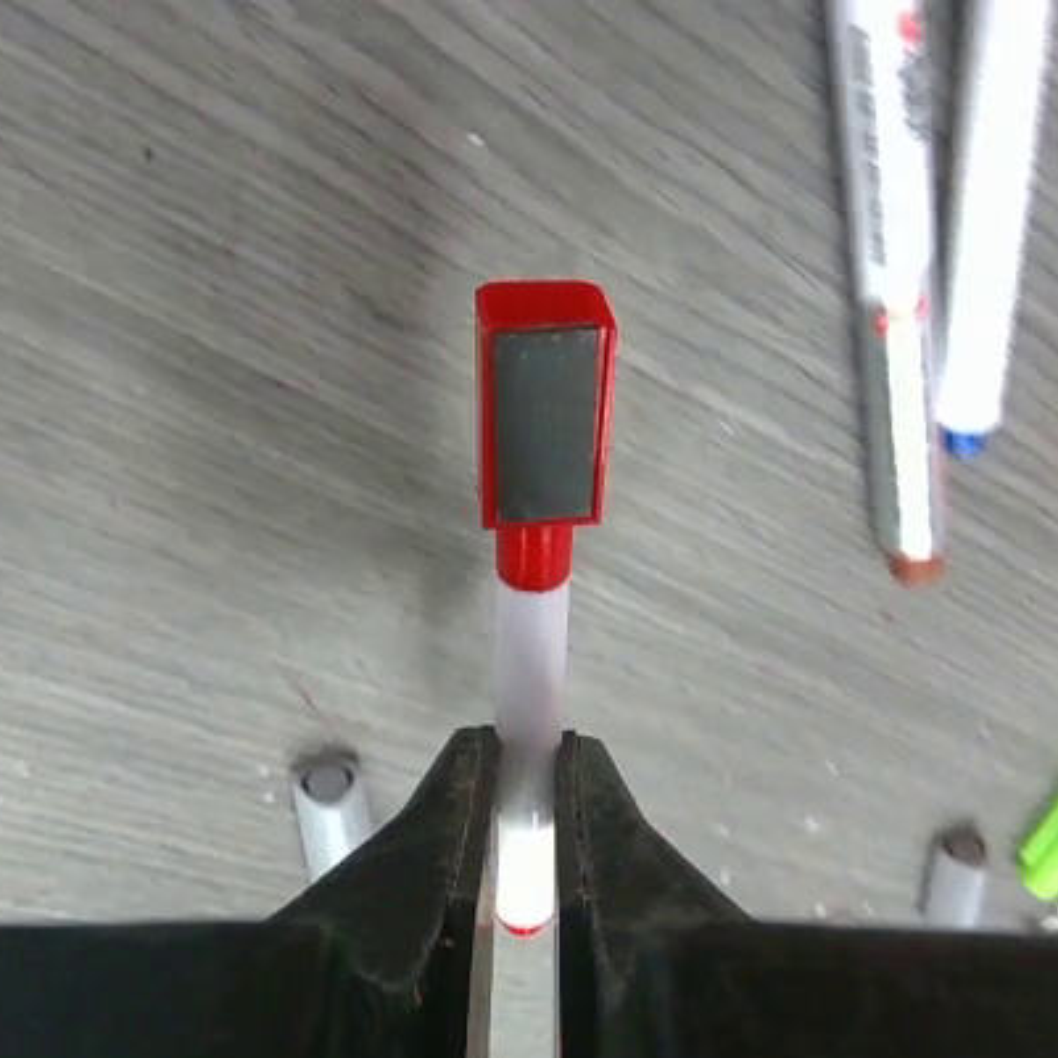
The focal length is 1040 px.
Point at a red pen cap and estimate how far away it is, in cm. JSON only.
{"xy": [544, 331], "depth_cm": 10.0}
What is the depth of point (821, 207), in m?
0.143
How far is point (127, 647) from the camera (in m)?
0.158
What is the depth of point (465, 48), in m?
0.121
